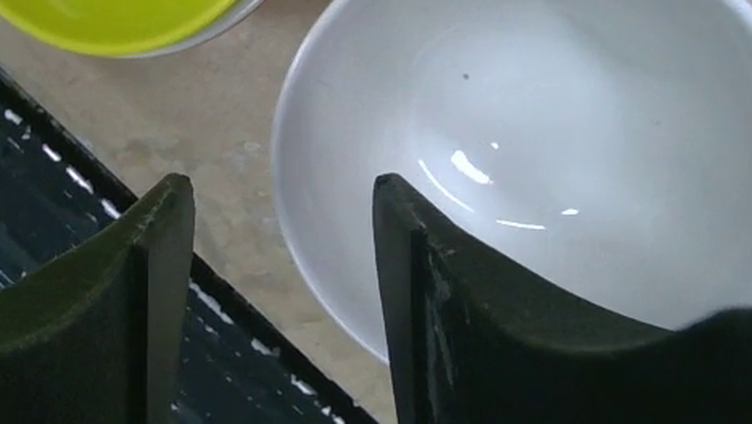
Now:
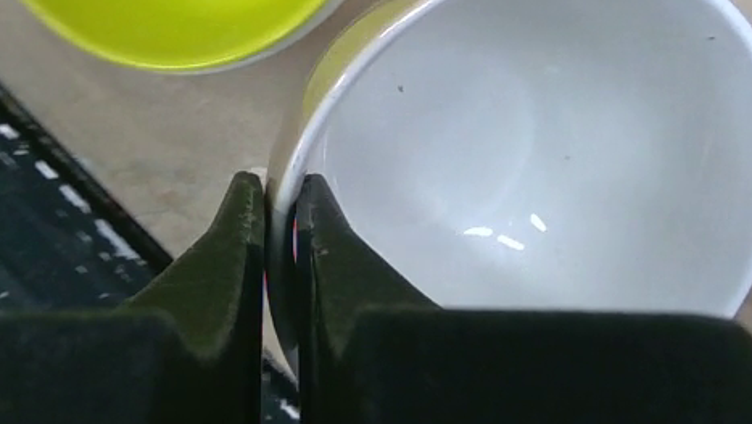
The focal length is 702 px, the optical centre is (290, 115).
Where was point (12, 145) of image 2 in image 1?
[18, 130]
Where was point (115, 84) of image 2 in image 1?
[106, 65]
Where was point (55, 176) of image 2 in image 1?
[59, 159]
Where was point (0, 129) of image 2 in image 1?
[7, 115]
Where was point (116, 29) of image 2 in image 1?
[71, 14]
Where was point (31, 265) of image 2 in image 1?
[45, 245]
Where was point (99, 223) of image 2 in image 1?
[104, 203]
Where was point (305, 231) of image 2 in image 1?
on the gripper
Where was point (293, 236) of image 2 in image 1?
on the gripper
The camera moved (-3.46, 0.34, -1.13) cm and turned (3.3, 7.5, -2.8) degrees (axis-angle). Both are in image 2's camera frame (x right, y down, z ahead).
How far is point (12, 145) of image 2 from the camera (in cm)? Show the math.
Same point in image 1: (18, 130)
Lens distortion: small
With the camera's turn undone = (18, 130) rotated by (-3.3, -7.5, 2.8) degrees = (-96, 156)
Parallax in x = -96 - 12 = -108 px
Pixels from centre = -96 - 290 = -386 px
Depth = (focal length · move right - pixels from centre · move ahead) / parallax = (702 · (-3.46) - (-386) · (-1.13)) / (-108) = (-2428.92 - 436.18) / (-108) = -2865.1 / (-108) = 26.5 cm
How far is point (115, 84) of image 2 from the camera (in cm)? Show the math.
Same point in image 1: (106, 65)
Lens distortion: small
With the camera's turn undone = (106, 65) rotated by (-3.3, -7.5, 2.8) degrees = (6, 93)
Parallax in x = 6 - 115 = -109 px
Pixels from centre = 6 - 290 = -284 px
Depth = (focal length · move right - pixels from centre · move ahead) / parallax = (702 · (-3.46) - (-284) · (-1.13)) / (-109) = (-2428.92 - 320.92) / (-109) = -2749.84 / (-109) = 25.2 cm
